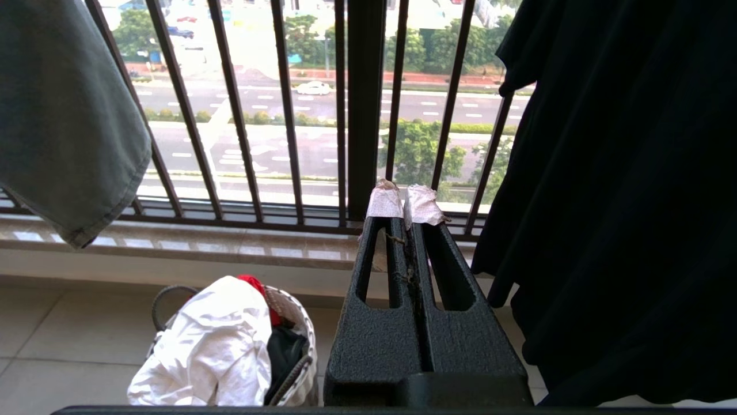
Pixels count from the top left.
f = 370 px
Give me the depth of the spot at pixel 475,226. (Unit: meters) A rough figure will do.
1.21 meters from the camera.
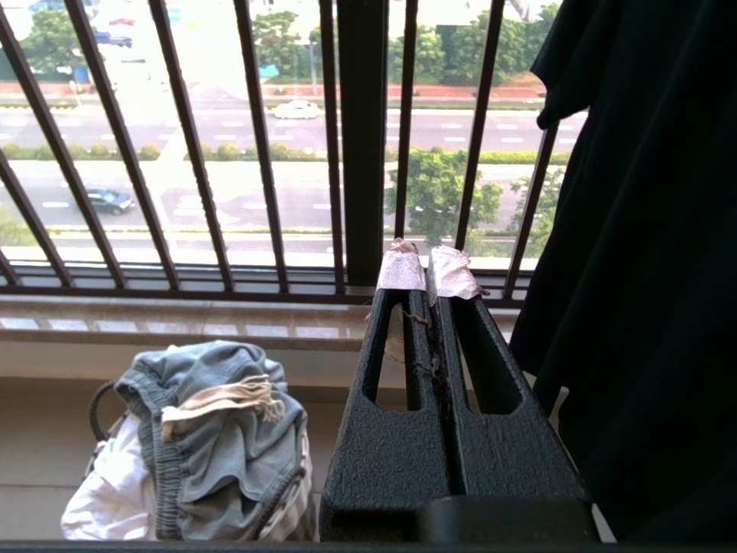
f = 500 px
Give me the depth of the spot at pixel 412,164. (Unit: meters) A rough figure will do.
1.06 meters from the camera.
